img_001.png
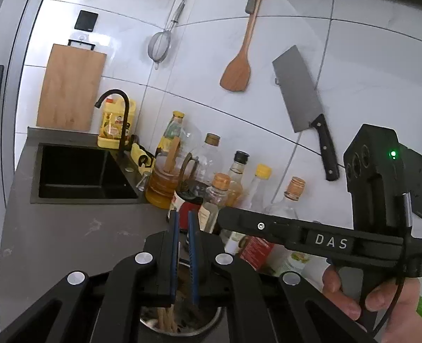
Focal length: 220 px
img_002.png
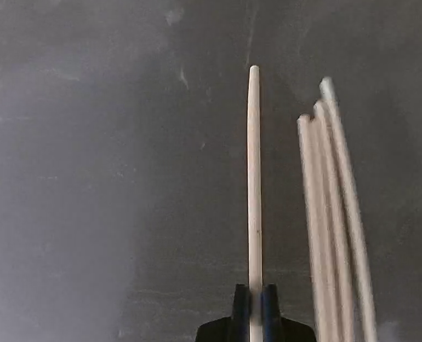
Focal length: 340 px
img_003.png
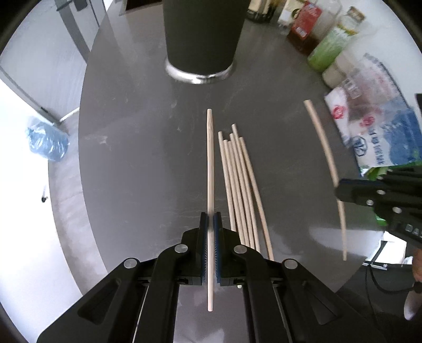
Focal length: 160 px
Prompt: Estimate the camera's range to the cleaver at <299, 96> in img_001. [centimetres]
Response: Approx. 40.5 centimeters.

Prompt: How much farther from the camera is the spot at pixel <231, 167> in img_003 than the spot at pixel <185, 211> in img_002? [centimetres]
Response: 4.5 centimeters.

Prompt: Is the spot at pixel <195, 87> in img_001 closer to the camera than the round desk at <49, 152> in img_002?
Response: No.

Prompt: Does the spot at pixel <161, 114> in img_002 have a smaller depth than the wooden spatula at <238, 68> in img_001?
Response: Yes.

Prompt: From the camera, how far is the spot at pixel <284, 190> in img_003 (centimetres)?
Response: Approx. 19.5 centimeters.

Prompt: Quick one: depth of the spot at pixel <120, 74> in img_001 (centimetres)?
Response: Approx. 85.3 centimeters.

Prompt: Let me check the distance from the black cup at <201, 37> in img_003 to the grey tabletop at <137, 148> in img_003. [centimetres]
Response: Approx. 15.7 centimeters.

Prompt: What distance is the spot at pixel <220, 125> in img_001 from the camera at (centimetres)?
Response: Approx. 59.3 centimeters.

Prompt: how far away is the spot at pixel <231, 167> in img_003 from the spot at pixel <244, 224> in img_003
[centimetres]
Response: Approx. 6.7 centimeters.

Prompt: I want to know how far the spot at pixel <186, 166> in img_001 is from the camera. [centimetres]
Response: Approx. 51.9 centimeters.

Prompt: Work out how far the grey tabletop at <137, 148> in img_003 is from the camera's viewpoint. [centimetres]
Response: Approx. 18.6 centimeters.

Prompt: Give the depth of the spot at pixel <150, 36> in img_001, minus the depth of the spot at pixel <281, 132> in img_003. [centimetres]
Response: 63.5 centimeters.

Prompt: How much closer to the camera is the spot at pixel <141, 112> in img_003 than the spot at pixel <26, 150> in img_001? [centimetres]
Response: 39.7 centimeters.

